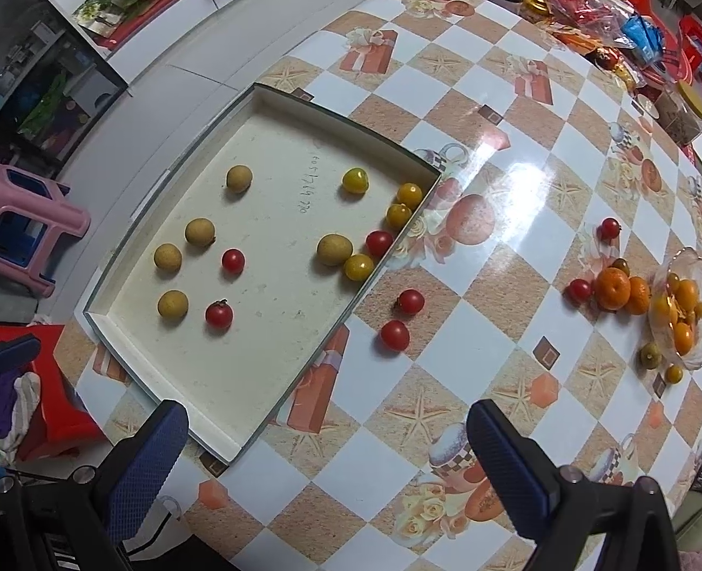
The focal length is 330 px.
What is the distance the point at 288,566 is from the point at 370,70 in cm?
51.6

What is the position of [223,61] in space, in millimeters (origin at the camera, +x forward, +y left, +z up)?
(1052, 491, 922)

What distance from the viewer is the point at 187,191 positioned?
0.30 m

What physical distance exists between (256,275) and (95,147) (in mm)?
1374

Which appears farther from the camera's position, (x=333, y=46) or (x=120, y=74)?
(x=120, y=74)

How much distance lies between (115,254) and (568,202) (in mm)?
442

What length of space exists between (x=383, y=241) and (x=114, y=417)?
311mm

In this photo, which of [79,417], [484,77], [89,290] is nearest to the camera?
[89,290]

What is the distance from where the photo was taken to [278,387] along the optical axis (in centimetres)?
25.7

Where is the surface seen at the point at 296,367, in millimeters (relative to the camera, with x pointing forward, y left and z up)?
(259, 43, -66)

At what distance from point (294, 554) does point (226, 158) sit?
1.261ft

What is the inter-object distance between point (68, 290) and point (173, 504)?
111.3cm

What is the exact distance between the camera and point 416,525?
0.23m

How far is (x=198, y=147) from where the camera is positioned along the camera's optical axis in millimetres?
275

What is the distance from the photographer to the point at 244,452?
0.24 m

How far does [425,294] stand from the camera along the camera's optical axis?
0.877 feet

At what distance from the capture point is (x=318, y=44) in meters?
0.33

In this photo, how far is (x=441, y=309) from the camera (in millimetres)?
264

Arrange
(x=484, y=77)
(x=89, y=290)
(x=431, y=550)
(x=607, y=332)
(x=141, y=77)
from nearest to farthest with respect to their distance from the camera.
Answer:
(x=431, y=550) < (x=607, y=332) < (x=89, y=290) < (x=484, y=77) < (x=141, y=77)

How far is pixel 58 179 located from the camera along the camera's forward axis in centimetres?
96.6

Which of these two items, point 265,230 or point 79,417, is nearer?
point 265,230

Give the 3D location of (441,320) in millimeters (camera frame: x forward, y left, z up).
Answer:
(262, -74, -27)
